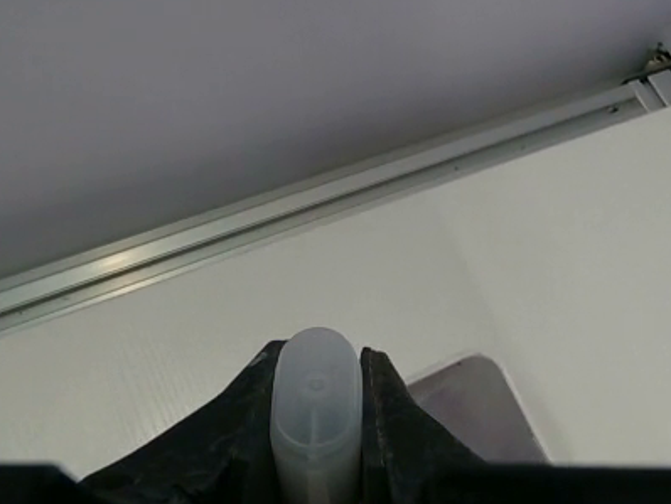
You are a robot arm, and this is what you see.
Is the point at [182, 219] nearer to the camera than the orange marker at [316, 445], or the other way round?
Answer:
the orange marker at [316, 445]
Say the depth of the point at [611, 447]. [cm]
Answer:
around 32.8 cm
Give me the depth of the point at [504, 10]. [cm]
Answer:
around 34.7 cm
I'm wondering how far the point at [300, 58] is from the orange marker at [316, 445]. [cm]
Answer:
around 23.2 cm
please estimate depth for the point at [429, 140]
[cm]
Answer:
around 42.8 cm
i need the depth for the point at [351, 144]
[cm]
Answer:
around 39.8 cm
